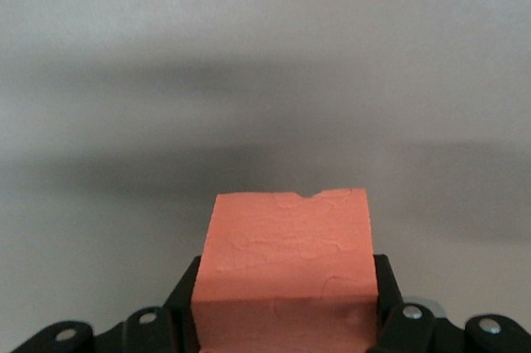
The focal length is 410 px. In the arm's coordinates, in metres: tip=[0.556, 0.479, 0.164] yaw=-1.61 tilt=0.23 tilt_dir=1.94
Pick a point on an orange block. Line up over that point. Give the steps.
Orange block: pixel (286, 290)
Spot straight below the gripper: (291, 272)
Offset right in the picture ≈ 0.009 m
Offset up in the picture ≈ 0.018 m, ignoring height (the point only appears below the landing spot because of the viewpoint)
Picture right, in the arm's axes = (cos(yaw), sin(yaw)) = (cos(-1.61), sin(-1.61)) = (-0.039, -0.999)
Picture up, in the arm's axes = (-sin(yaw), cos(yaw)) = (0.999, -0.039)
Move = offset right × picture right + offset up × picture up = 0.009 × (-0.039, -0.999) + 0.018 × (0.999, -0.039) = (0.018, -0.010) m
Target = tip + move = (0.556, 0.479) + (0.018, -0.010) = (0.574, 0.469) m
Length of the move = √(0.018² + (-0.010)²) = 0.021 m
Lined up before the move (within 0.02 m)? 0.021 ≥ 0.02, so no
